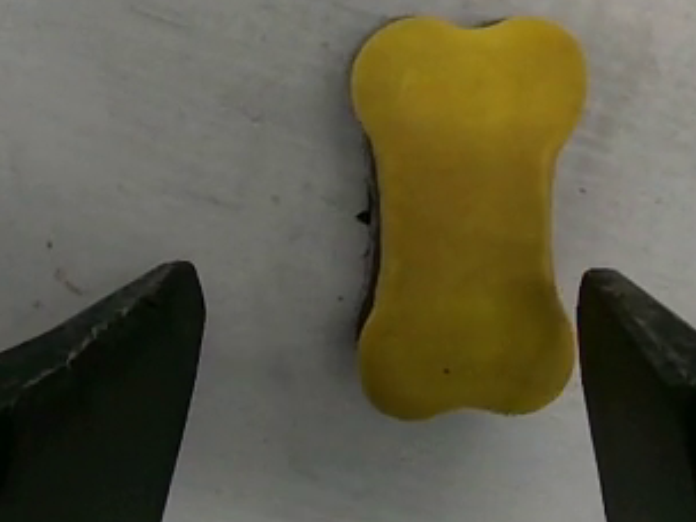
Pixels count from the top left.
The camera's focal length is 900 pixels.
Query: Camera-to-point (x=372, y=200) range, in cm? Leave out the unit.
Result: 16.9
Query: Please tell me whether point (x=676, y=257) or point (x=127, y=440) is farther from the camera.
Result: point (x=676, y=257)
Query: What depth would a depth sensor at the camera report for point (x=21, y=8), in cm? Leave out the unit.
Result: 16.1
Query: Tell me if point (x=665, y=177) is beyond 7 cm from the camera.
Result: yep
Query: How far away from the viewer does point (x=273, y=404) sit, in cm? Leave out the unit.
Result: 18.4
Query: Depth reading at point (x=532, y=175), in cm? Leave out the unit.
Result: 15.2
